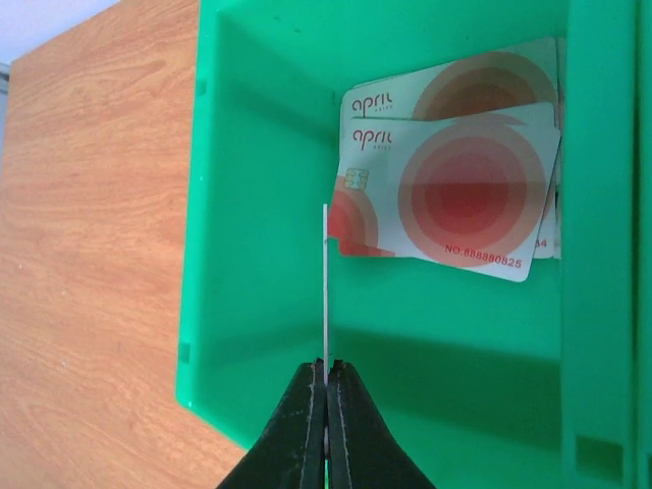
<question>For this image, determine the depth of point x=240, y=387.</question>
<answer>0.143 metres.</answer>
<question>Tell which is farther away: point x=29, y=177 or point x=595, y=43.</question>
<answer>Point x=29, y=177.</answer>
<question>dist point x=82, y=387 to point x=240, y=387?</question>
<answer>0.255 metres.</answer>
